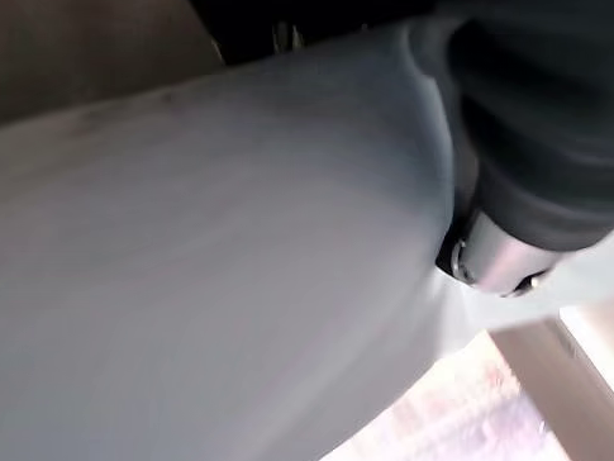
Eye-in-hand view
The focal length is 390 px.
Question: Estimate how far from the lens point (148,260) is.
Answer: 5.8 inches.

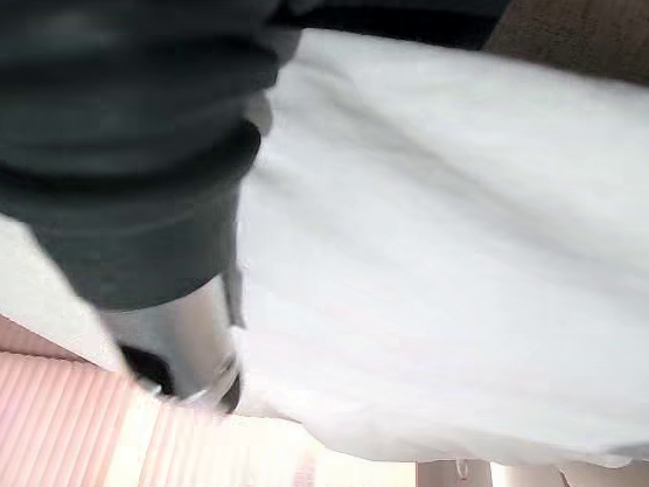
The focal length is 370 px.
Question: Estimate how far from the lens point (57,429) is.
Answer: 55.8 inches.

